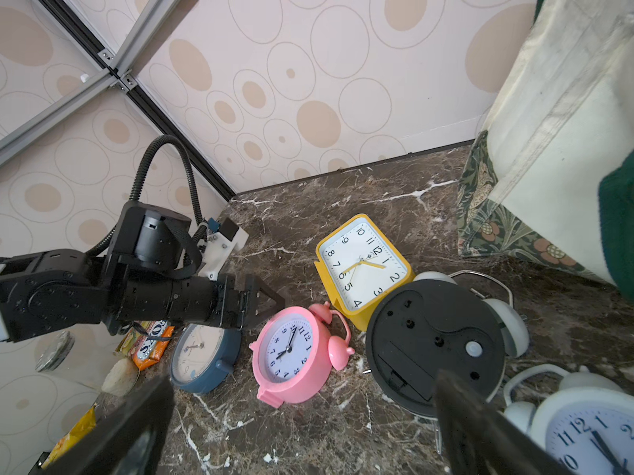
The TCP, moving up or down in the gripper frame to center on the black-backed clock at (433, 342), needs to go 102 mm down.
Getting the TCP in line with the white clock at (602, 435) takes 195 mm to the right and 99 mm down.
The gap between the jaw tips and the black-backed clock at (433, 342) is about 194 mm.
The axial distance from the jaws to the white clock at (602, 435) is 40 mm.
